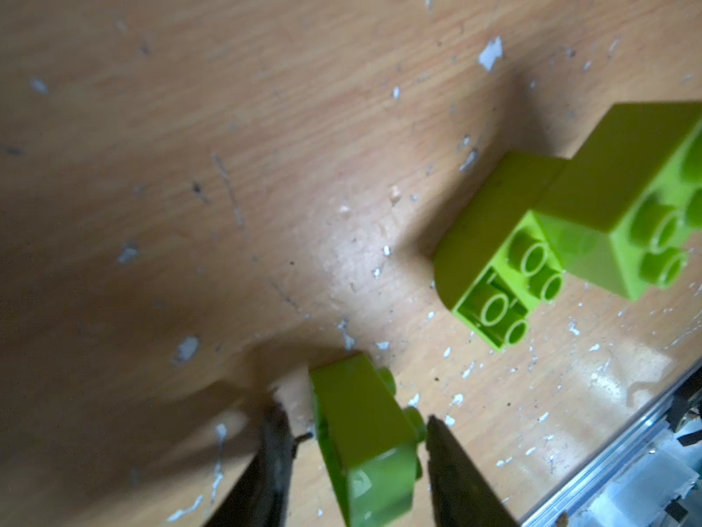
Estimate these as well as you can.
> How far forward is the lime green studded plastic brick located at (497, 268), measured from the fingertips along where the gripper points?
The forward offset of the lime green studded plastic brick located at (497, 268) from the gripper's fingertips along the gripper's axis is 10 millimeters.
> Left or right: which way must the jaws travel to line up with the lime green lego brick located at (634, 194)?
To line up with the lime green lego brick located at (634, 194), the gripper must shift right.
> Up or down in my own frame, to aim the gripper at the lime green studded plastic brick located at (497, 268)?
To aim directly at the lime green studded plastic brick located at (497, 268), the end effector must shift, in its own frame, up.
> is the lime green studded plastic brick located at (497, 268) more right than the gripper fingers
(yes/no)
yes
